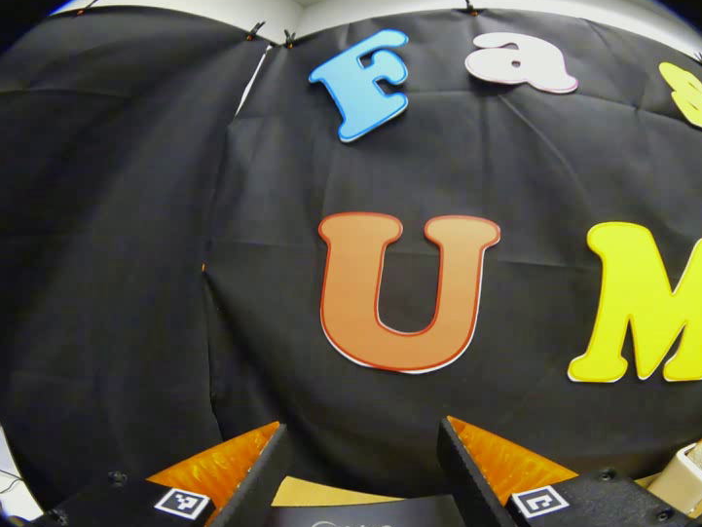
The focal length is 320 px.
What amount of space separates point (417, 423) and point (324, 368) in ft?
0.616

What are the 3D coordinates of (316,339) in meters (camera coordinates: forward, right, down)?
(0.509, -0.059, 0.146)

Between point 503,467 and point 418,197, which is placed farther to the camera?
point 418,197

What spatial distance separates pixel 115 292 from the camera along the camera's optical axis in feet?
1.505

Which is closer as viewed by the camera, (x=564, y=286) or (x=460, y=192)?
(x=564, y=286)

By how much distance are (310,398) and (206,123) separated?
70.5 centimetres

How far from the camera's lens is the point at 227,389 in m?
0.583

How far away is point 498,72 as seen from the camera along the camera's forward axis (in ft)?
1.411

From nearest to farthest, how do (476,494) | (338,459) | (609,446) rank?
1. (476,494)
2. (609,446)
3. (338,459)

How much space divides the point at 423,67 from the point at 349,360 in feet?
2.183

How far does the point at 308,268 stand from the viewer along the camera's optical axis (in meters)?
0.544

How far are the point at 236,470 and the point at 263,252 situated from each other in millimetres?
512

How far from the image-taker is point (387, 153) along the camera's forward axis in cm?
53.4

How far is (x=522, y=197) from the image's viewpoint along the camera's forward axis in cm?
42.1

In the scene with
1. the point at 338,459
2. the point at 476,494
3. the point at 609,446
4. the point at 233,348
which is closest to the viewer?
the point at 476,494

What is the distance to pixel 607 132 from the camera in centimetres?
33.8

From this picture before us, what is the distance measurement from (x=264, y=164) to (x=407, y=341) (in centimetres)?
49.1

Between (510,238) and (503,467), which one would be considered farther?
(510,238)

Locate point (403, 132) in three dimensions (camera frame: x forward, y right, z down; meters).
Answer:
(0.524, 0.093, -0.279)

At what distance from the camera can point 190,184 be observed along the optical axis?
57.8 centimetres

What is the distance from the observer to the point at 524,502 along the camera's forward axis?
50mm

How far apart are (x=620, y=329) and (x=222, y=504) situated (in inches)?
20.18

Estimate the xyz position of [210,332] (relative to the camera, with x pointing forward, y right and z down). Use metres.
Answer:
(0.591, -0.300, 0.158)
